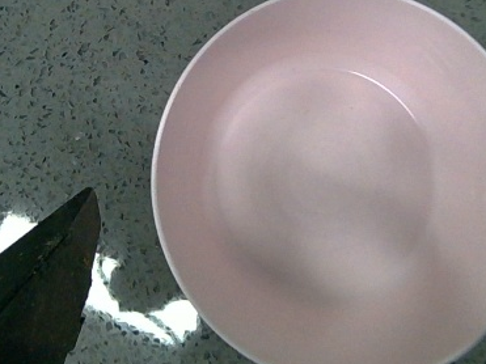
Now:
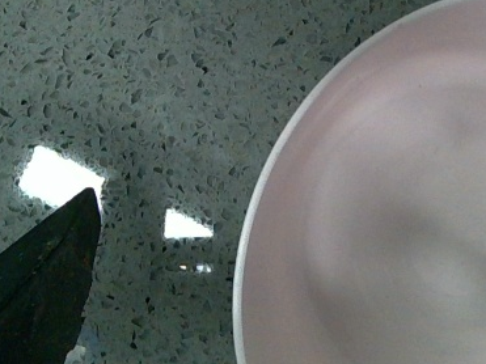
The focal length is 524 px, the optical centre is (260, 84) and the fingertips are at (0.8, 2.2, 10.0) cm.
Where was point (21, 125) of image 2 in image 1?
[14, 102]
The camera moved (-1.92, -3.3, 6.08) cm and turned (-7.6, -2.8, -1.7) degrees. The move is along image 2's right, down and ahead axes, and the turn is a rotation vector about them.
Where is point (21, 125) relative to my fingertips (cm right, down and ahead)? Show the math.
Match in image 1: (14, 102)
Lens distortion: small
Corrected for the turn = (14, 102) rotated by (7.6, 2.8, 1.7) degrees = (44, 26)
Shift in y = 26 - 125 = -99 px
Pixels from centre = 26 - 84 = -58 px
Depth = (focal length · move down - pixels from centre · move ahead) / shift = (524 · (-3.3) - (-58) · 6.08) / (-99) = (-1729.2 - (-352.64)) / (-99) = -1376.56 / (-99) = 13.9 cm
Right of the camera = (x - centre x) · depth / focal length = (21 - 260) · 13.9 / 524 = -6.3 cm
Down from the camera = (y - centre y) · depth / focal length = (125 - 84) · 13.9 / 524 = 1.1 cm
Offset = (right, down, depth) - fingertips = (-6.3, 1.1, 13.9) - (0.8, 2.2, 10.0) = (-7.1, -1.1, 3.9) cm
If I closed now, would that point be between the fingertips? no
